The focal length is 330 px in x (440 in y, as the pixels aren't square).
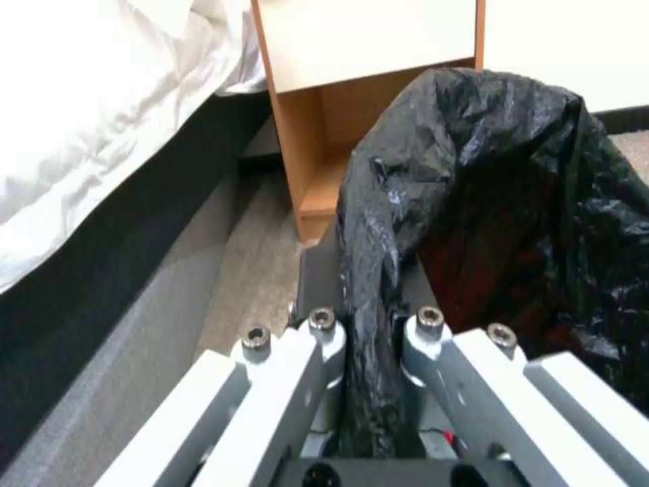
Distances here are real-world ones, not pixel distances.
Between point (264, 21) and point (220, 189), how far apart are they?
1.230 ft

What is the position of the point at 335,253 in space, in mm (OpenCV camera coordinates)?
(4, 3, 120)

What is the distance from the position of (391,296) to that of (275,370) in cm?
4.0

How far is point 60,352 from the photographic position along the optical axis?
0.34 m

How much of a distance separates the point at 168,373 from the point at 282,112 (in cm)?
42.9

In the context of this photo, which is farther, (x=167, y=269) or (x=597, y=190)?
(x=167, y=269)

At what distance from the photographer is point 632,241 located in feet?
0.50

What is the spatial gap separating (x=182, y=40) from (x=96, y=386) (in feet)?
1.10

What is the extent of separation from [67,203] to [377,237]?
34.2 centimetres

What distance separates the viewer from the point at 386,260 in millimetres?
100

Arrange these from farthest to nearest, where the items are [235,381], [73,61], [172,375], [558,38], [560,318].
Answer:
[558,38]
[172,375]
[73,61]
[560,318]
[235,381]

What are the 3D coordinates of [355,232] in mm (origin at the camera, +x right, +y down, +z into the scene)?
(10, -3, 106)

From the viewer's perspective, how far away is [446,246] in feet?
0.55

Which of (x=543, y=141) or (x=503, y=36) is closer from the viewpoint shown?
(x=543, y=141)

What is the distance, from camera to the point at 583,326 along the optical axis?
6.77 inches

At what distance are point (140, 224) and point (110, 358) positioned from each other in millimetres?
134

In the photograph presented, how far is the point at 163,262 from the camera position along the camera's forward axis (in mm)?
520

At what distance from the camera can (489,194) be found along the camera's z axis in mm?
160

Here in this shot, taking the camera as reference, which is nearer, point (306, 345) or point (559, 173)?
point (306, 345)

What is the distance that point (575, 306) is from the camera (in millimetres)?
171

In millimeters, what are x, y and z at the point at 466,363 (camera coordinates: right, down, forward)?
(33, 21, 77)

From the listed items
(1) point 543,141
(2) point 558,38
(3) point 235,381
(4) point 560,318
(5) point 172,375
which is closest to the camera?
(3) point 235,381

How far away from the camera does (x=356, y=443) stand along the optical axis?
0.307 ft
